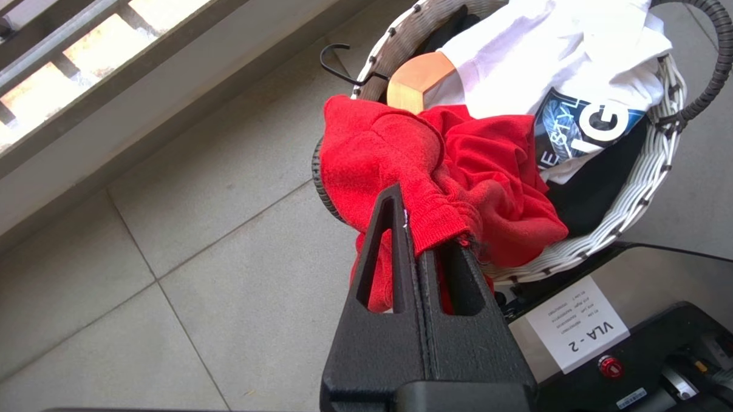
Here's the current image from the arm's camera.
Roughly how far is point (294, 157) from point (269, 289) in the actual scene? Use a full sentence. -> The actual distance between point (294, 157) and point (269, 289) is close to 27.9 cm.
Which of point (81, 111) or point (702, 156) is the shorter distance from the camera? Use a full sentence. -> Of point (81, 111) and point (702, 156), the shallower in depth is point (81, 111).
How far back from the lens is point (719, 273)? Use a full sentence. -> The camera is separated from point (719, 273) by 48.6 cm.
Give me the range from the camera to point (269, 289). Use a full sentence. -> The estimated depth of point (269, 289) from the camera is 82.6 cm.
Give me the range from the camera to point (642, 290). Use a full sentence. -> The camera sees point (642, 290) at a depth of 49.1 cm.
Does point (59, 352) sit beyond the 220 cm mark from the camera? -> No
Any idea how far point (81, 111) is from point (642, 290)? Use a full sentence. -> Measured point to point, point (81, 111) and point (642, 290) are 83.2 cm apart.
Is distance camera to point (294, 157) smaller than 170 cm? -> Yes
